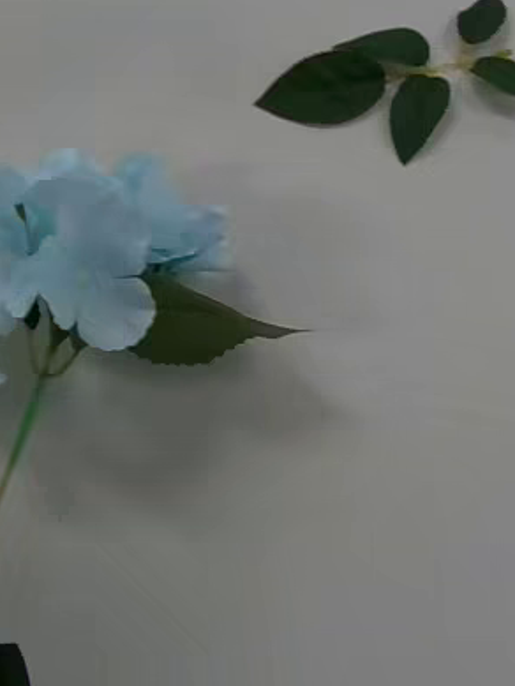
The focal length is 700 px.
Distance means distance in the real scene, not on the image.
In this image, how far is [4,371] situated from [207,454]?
0.398ft

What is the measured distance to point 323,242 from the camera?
0.37 metres

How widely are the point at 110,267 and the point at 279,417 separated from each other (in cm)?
11.6

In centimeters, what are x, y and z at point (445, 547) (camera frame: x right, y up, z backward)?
(8.3, -9.1, -30.7)

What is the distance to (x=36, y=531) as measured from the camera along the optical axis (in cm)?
34.0

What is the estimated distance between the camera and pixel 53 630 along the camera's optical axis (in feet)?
1.06

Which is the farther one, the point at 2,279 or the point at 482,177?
the point at 482,177

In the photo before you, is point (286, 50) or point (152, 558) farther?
point (286, 50)

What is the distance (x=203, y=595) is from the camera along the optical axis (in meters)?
0.32

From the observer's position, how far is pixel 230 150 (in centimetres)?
40.0

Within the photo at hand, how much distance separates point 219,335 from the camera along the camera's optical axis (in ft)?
1.11

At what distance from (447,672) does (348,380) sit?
0.14m

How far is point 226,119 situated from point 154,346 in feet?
0.50

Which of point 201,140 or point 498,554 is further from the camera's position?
point 201,140

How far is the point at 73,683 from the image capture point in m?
0.31

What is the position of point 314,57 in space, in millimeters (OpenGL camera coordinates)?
(33, 167, -398)

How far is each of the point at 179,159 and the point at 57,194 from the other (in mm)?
155

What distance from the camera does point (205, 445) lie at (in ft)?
1.12

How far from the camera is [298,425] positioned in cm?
33.7

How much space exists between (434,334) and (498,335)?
0.03m

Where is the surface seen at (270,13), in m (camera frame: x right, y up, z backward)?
(0.008, 0.209, -0.431)
